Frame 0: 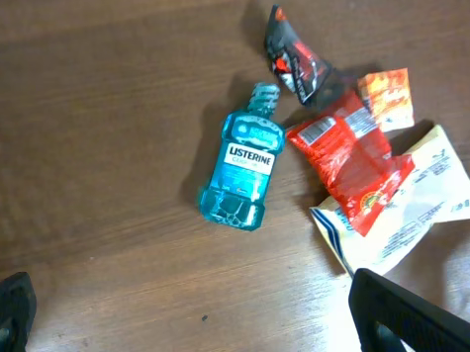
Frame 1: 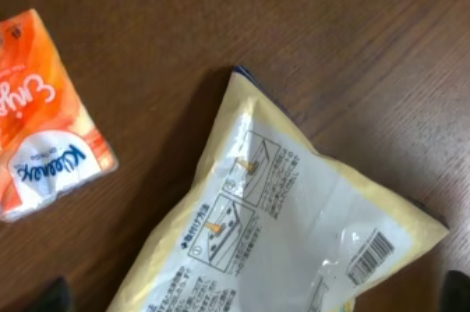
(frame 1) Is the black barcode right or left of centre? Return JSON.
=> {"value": "right"}
